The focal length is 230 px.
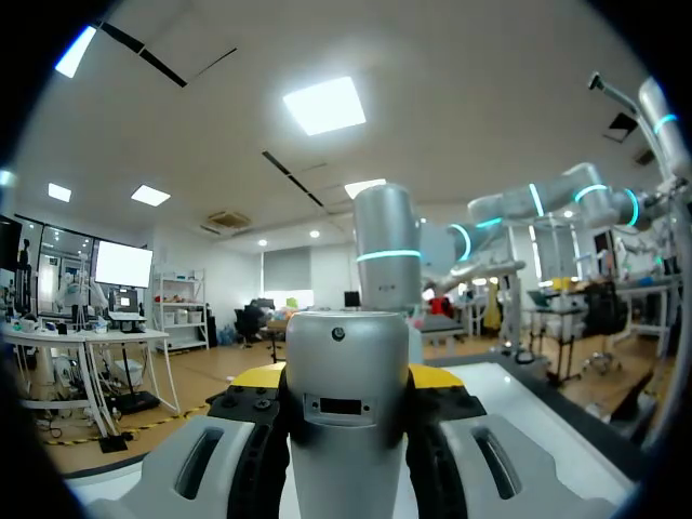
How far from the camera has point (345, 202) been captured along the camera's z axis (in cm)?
381.2

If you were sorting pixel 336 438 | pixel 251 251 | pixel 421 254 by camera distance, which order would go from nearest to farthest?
pixel 336 438 < pixel 421 254 < pixel 251 251

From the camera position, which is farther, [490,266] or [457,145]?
[457,145]

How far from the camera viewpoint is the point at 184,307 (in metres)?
3.858

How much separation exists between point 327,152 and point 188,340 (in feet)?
14.431

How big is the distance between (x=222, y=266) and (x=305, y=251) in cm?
212.9

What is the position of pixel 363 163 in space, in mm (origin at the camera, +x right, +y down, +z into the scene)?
(158, -1314, 2693)

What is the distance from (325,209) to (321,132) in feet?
6.596

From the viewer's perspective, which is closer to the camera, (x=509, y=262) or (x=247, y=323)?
(x=509, y=262)

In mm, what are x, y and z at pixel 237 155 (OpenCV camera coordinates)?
(-1315, -1298, 2180)

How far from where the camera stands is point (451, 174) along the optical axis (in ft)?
9.498

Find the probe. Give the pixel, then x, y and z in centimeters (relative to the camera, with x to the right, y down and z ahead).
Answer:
(346, 411), at (-0.2, 5.4, 7.4)

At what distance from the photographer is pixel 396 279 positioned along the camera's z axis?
31.2cm

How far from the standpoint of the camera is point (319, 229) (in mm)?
4728

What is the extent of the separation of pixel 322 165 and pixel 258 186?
1011 millimetres

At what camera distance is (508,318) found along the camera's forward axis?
6.047 feet

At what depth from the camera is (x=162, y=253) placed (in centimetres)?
348.1

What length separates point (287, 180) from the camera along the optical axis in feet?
9.526
